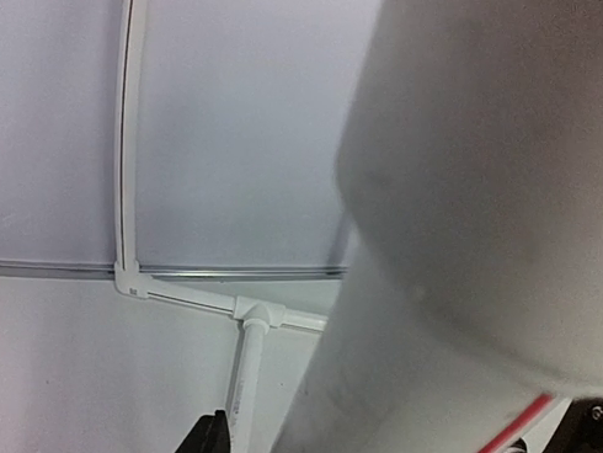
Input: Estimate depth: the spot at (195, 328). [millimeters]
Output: The spot at (195, 328) sits about 526 millimeters away.
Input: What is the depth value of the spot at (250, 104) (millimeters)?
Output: It's 506 millimeters away.
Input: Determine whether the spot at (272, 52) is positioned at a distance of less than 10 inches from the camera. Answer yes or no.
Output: no
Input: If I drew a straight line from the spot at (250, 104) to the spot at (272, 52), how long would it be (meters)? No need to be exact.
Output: Just about 0.07 meters.
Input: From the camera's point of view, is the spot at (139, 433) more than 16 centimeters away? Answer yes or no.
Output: yes
